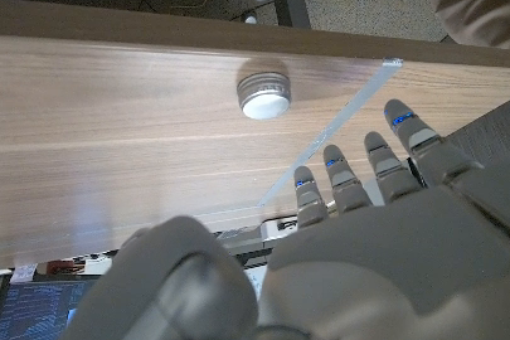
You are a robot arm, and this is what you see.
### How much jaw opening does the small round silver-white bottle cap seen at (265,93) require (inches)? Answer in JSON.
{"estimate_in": 1.4}

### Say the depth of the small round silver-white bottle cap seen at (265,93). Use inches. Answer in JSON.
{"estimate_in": 7.5}

